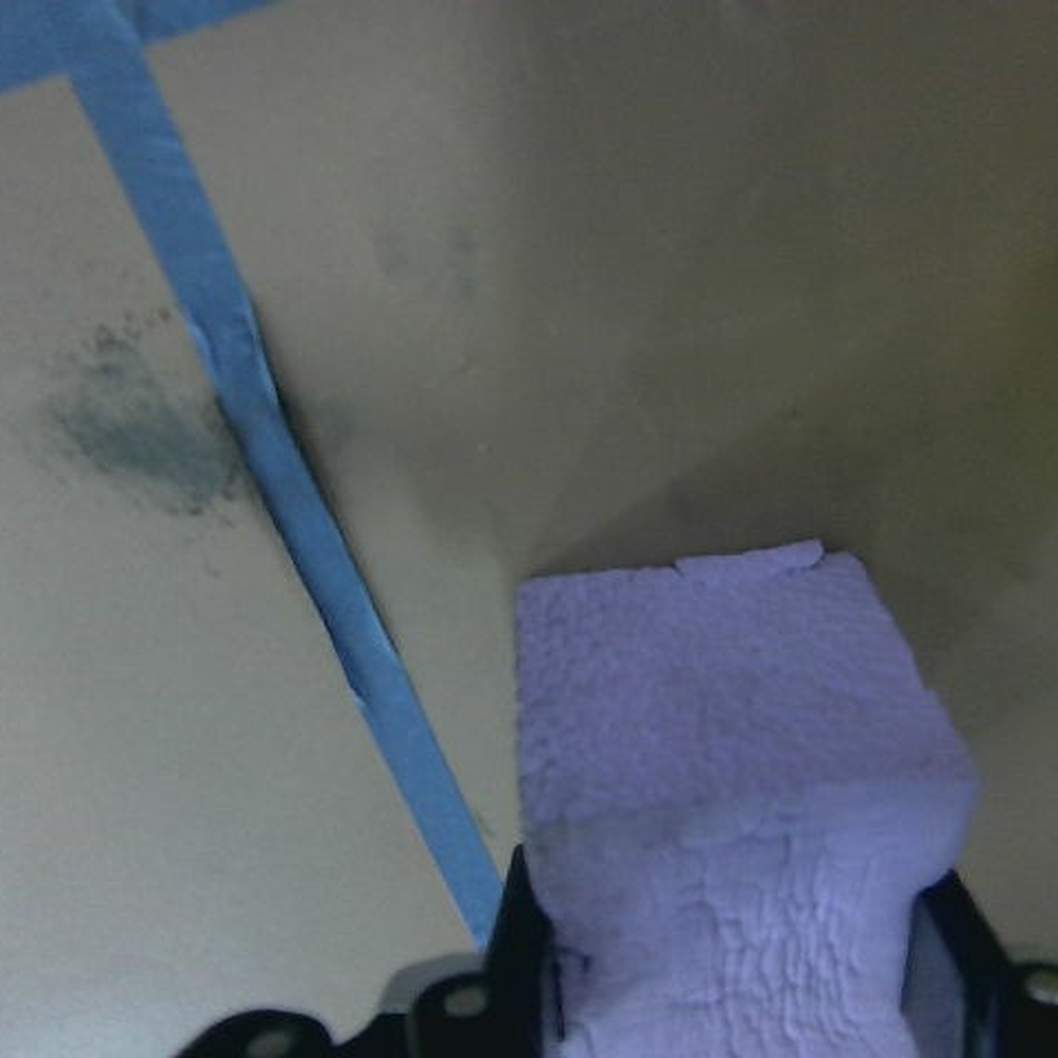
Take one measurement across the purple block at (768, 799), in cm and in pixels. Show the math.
Real size ~ 5.6 cm
Opposite edges: (521, 799), (975, 799)
Size in pixels = 975 - 521 = 454 px
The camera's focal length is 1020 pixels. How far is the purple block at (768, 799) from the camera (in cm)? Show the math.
Distance from the camera = focal length * real size / size in pixels = 1020 * 5.6 / 454 = 12.6 cm
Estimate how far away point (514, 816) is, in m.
0.196
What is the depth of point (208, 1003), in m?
0.210
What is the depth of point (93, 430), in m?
0.151
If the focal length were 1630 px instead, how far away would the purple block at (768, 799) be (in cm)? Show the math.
Distance from the camera = focal length * real size / size in pixels = 1630 * 5.6 / 454 = 20.1 cm
